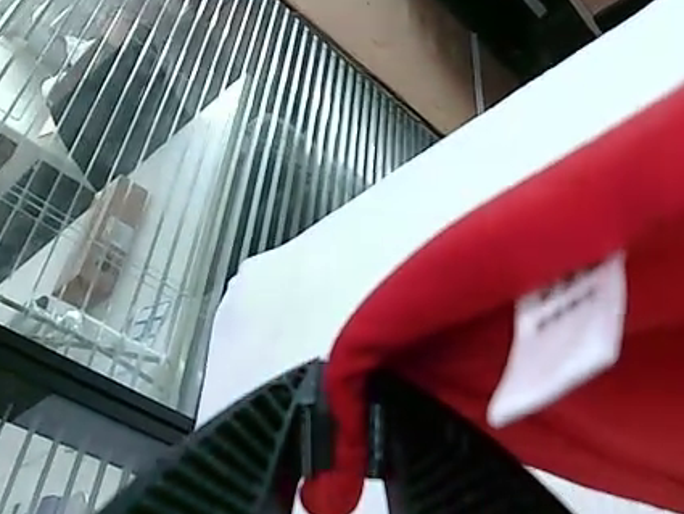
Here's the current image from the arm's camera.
Seen from the camera, pixel (187, 184) lies at a depth of 1127 mm.
Comparing pixel (140, 153) and pixel (45, 408), the more distant object is pixel (140, 153).
From the lens, pixel (238, 464) is about 102 mm away.
